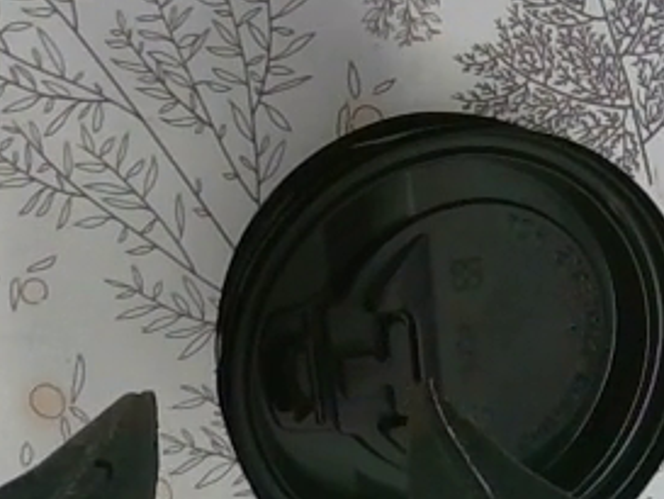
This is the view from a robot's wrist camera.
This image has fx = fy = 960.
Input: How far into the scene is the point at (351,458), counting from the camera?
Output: 19.2 cm
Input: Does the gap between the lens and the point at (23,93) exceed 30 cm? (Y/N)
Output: N
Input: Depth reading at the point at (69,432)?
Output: 22.0 cm
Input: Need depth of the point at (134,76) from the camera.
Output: 20.5 cm
